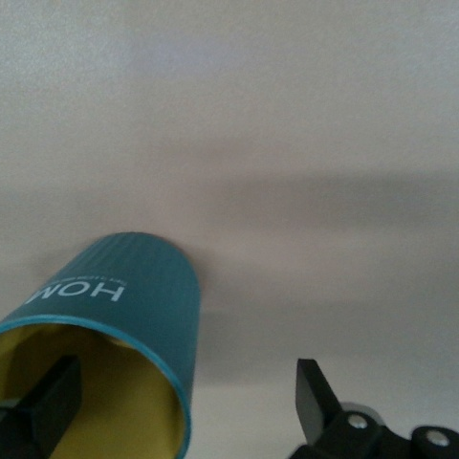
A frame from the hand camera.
Question: From the wrist camera, does the cup near (x=104, y=358) show up left or right of the gripper?
Answer: left

Question: How far ahead of the fingertips, in the direction they point, is the cup near (x=104, y=358)? I need it in millimeters. Digits only.
Answer: 39

